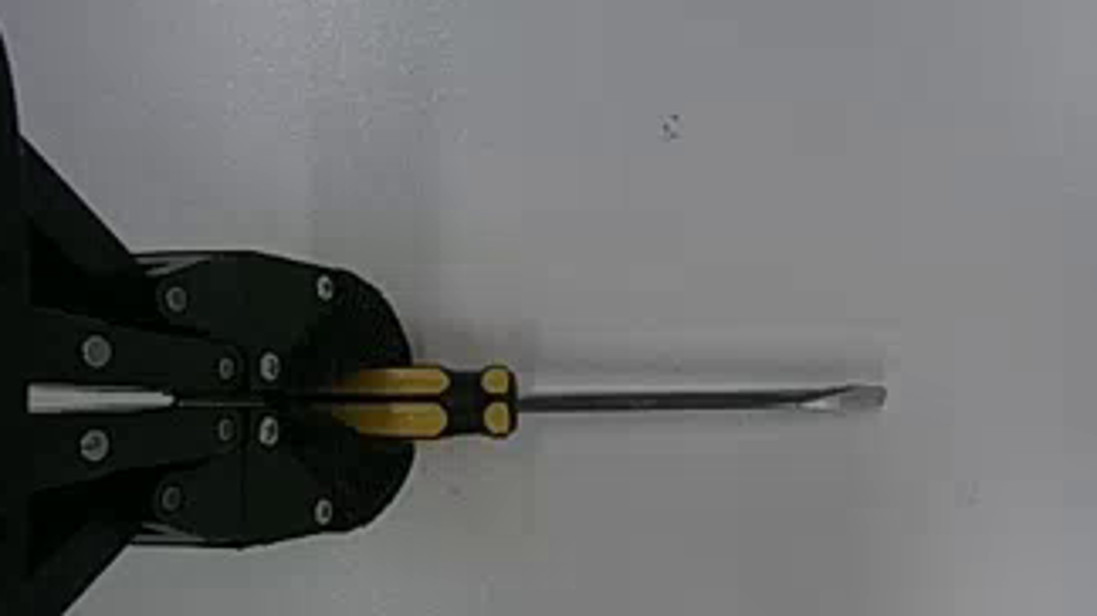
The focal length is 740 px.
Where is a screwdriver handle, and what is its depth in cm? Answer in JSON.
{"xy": [421, 404], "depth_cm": 18.0}
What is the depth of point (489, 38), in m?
0.19
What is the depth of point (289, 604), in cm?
20.6
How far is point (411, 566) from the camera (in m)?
0.21
